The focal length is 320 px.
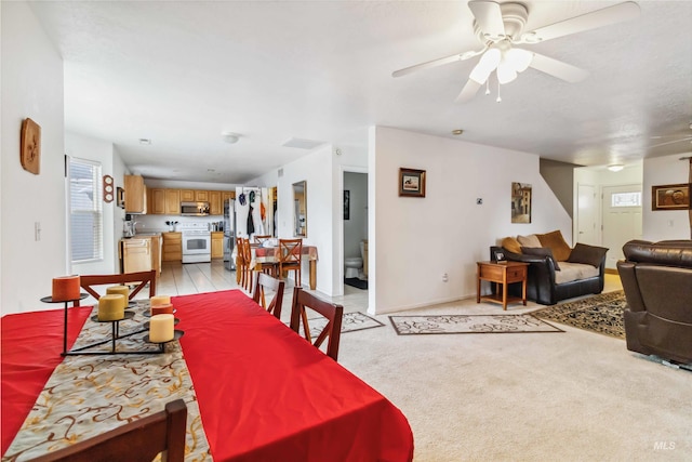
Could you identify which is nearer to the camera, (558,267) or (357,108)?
(357,108)

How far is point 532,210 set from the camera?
5625 millimetres

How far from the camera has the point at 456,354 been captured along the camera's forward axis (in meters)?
2.83

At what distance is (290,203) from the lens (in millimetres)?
6500

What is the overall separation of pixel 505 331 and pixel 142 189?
6465 millimetres

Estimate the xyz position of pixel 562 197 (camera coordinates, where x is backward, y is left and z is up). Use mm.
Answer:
(-6812, -4631, 716)

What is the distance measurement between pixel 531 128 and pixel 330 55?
3062 millimetres

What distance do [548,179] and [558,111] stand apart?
381 cm

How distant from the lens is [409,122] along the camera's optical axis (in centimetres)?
382

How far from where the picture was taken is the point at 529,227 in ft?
18.4

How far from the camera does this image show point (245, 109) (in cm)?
336

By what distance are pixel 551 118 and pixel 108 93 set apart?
458 centimetres

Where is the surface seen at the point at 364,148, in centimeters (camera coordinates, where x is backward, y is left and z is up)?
(-524, -31, 135)

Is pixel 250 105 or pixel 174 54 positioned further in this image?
pixel 250 105

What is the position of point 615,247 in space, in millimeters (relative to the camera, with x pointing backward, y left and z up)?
(-7297, -6173, -371)

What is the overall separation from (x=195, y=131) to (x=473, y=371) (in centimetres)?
413

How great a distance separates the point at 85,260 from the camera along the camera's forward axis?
432cm

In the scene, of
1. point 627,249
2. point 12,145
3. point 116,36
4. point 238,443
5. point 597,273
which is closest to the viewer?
point 238,443

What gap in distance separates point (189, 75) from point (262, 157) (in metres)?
3.40

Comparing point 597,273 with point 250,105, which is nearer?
point 250,105

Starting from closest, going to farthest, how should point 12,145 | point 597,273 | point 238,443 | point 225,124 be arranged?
point 238,443
point 12,145
point 225,124
point 597,273

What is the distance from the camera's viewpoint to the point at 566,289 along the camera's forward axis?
4.52 m

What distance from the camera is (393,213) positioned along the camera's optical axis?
414cm
